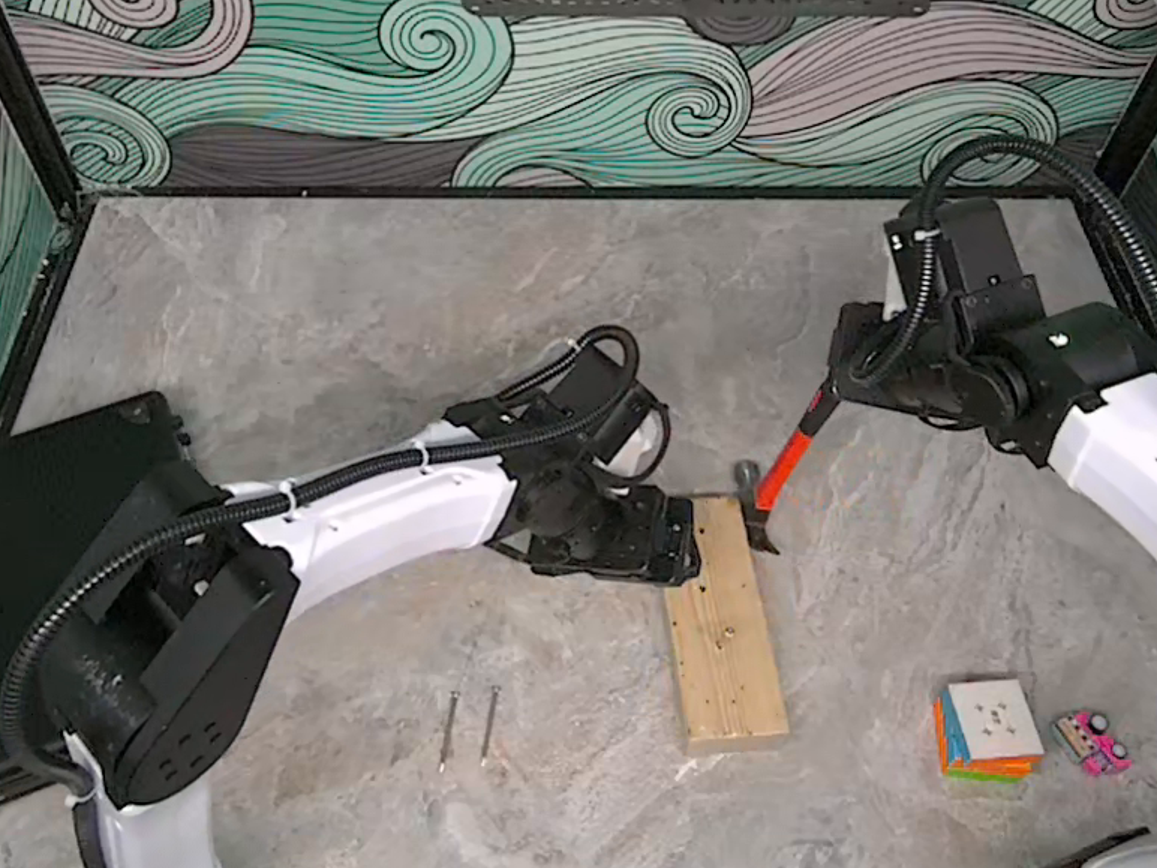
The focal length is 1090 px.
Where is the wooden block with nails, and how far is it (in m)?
(732, 685), 0.842 m
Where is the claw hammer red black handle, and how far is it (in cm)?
(760, 493), 94.1 cm
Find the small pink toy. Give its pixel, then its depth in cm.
(1085, 733), 82.9 cm
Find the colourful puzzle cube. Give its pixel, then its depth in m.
(982, 732), 0.803 m
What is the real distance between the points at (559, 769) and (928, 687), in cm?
30.5
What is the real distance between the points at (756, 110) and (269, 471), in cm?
64.1
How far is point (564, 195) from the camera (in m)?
1.258
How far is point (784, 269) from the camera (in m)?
1.174
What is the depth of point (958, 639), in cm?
90.5
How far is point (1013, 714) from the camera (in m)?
0.812
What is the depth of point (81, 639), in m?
0.493
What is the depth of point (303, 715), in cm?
86.6
